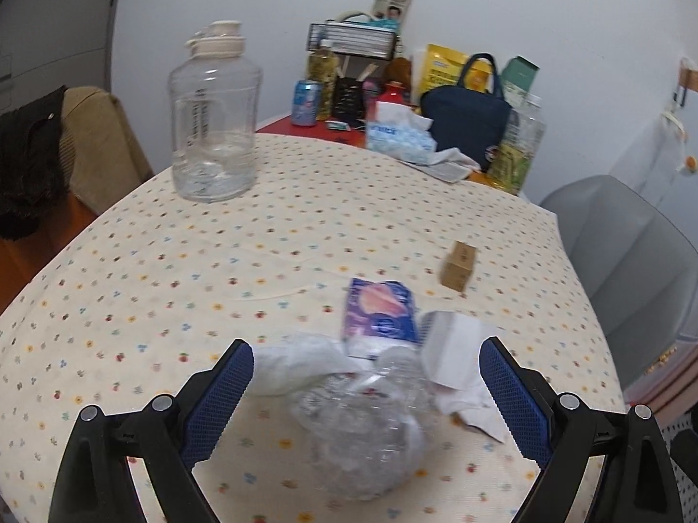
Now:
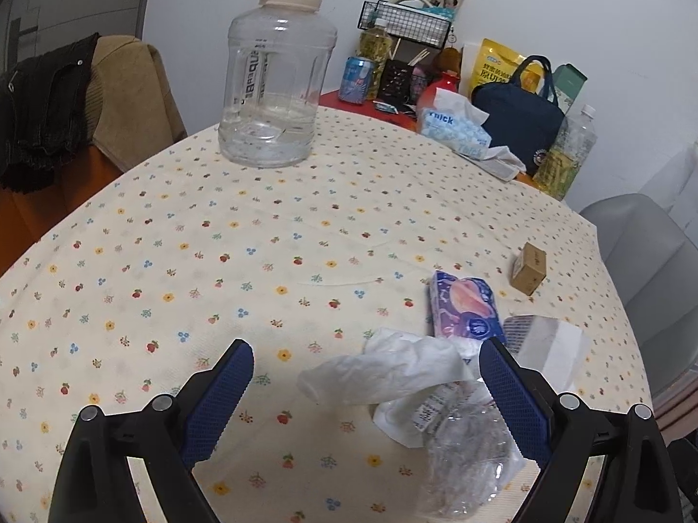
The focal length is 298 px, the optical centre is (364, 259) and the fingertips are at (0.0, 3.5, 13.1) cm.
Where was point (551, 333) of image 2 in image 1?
[448, 326]
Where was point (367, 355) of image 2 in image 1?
[261, 350]
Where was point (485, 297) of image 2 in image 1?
[401, 298]
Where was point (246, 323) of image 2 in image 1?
[189, 334]
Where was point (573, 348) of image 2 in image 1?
[472, 339]
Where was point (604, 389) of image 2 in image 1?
[552, 377]
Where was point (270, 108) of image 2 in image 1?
[213, 147]
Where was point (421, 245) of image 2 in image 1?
[347, 256]
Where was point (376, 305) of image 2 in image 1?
[297, 313]
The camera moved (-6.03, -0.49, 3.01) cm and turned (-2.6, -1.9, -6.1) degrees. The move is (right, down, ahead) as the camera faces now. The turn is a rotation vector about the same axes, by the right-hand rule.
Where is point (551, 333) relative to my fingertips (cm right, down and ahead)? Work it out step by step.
In image 1: (448, 326)
Lens distortion: too large to triangulate
Depth by eye ≈ 15.6 cm
Right of the camera ≈ 11.8 cm
Down from the camera ≈ 4.6 cm
From the fingertips = (right, down, depth) - fingertips = (11.8, 4.6, 15.6) - (0.0, 3.5, 13.1) = (11.8, 1.1, 2.5) cm
Is that point where the fingertips would close? no
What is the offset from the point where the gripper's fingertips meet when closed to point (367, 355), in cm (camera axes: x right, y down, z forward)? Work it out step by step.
In image 1: (261, 350)
Lens distortion: too large to triangulate
Depth by eye ≈ 12.8 cm
Right of the camera ≈ 0.1 cm
Down from the camera ≈ 4.3 cm
From the fingertips = (right, down, depth) - fingertips = (0.1, 4.3, 12.8) - (0.0, 3.5, 13.1) = (0.1, 0.8, -0.3) cm
Is that point where the fingertips would close? yes
